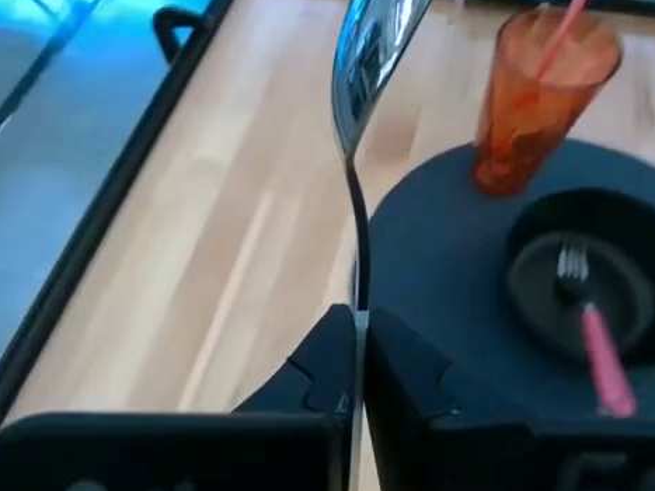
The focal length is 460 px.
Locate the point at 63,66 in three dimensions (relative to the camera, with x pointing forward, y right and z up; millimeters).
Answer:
(1811, -1078, 731)

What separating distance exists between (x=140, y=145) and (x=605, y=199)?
0.47 metres

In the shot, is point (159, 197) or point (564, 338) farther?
point (159, 197)

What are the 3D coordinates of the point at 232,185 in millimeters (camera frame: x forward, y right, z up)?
(491, -104, 65)

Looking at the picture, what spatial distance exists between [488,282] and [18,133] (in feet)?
6.07

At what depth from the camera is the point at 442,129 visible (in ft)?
1.68

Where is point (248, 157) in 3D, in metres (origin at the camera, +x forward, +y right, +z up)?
(0.508, -0.089, 0.099)

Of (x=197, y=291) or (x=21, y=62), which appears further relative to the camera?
(x=21, y=62)

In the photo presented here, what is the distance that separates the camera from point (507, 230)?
1.443 feet

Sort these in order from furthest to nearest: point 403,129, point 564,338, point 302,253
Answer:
1. point 403,129
2. point 302,253
3. point 564,338

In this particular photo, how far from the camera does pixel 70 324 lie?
0.42m

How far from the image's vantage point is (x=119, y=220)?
0.48 meters

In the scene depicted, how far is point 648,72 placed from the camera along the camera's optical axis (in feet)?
1.75

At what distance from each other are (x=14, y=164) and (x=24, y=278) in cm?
48.4

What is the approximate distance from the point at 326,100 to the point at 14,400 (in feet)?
1.46

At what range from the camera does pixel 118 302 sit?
433 mm

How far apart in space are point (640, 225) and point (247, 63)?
467 mm

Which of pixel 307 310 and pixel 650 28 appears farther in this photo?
pixel 650 28

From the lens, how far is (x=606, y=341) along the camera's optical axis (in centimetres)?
35.2

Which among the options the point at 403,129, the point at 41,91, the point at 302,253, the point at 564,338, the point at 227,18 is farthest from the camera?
the point at 41,91

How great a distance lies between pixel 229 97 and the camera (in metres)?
0.55

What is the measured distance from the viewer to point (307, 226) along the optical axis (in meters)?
0.46

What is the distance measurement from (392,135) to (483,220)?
0.14m
